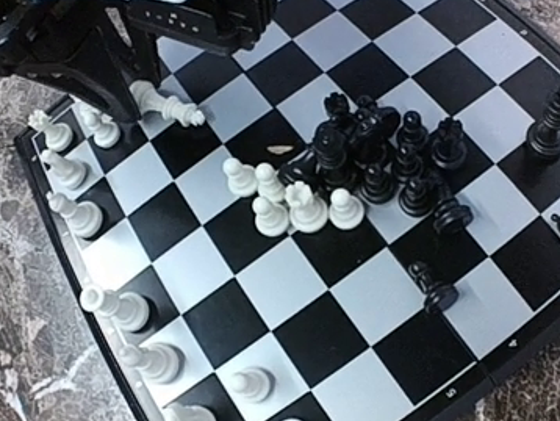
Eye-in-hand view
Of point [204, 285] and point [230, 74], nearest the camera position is point [204, 285].
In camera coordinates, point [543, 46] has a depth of 25.1 cm.
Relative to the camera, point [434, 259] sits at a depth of 22.7 cm.
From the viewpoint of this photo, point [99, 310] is 21.7 cm away.
